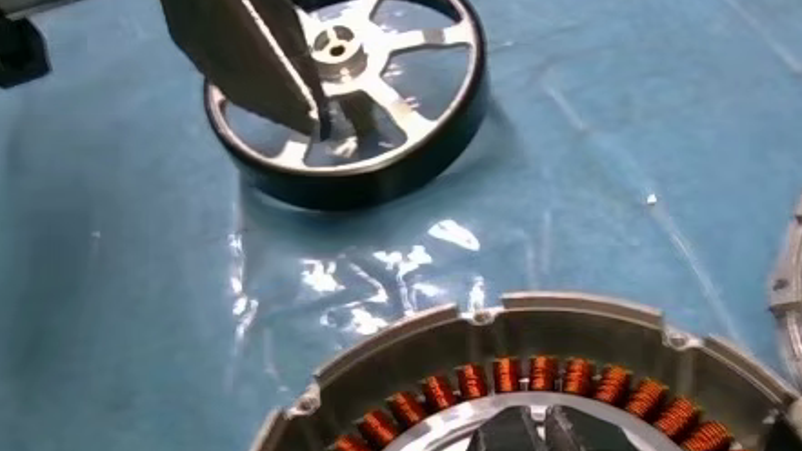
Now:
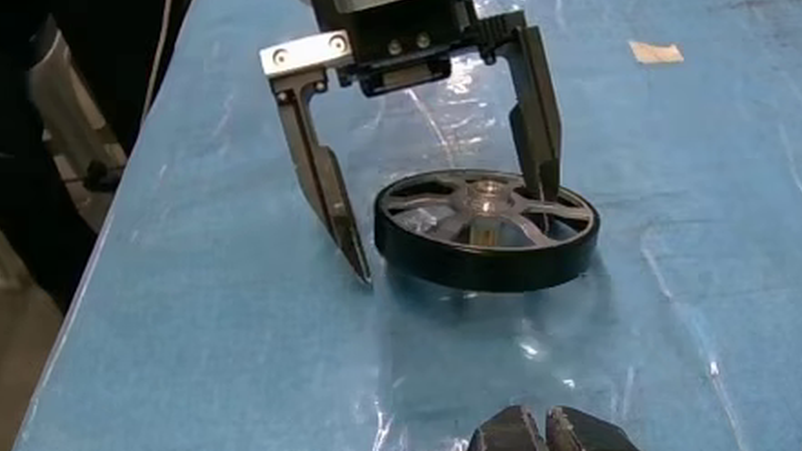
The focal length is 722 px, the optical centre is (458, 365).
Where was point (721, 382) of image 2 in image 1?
[662, 210]
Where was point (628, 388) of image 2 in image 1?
[546, 236]
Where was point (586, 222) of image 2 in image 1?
[469, 49]
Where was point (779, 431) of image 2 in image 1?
[744, 251]
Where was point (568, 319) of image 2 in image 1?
[463, 174]
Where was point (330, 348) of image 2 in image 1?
[168, 258]
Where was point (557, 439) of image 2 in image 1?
on the gripper
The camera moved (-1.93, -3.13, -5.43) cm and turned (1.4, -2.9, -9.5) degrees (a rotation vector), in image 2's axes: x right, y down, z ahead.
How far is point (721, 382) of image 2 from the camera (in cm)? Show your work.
Same point in image 1: (662, 210)
Lens distortion: small
Without the rotation = (662, 210) rotated by (-1.4, 2.9, 9.5) degrees = (723, 265)
Parallax in y = 265 - 382 = -117 px
Pixels from centre = 265 - 365 = -100 px
Depth = (focal length * move down - pixels from centre * move ahead) / parallax = (722 * (-3.13) - (-100) * (-5.43)) / (-117) = (-2259.86 - 543) / (-117) = -2802.86 / (-117) = 24.0 cm
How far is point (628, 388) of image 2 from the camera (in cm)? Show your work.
Same point in image 1: (546, 236)
Lens distortion: small
Without the rotation = (546, 236) rotated by (-1.4, 2.9, 9.5) degrees = (602, 272)
Parallax in y = 272 - 388 = -116 px
Pixels from centre = 272 - 365 = -93 px
Depth = (focal length * move down - pixels from centre * move ahead) / parallax = (722 * (-3.13) - (-93) * (-5.43)) / (-116) = (-2259.86 - 504.99) / (-116) = -2764.85 / (-116) = 23.8 cm
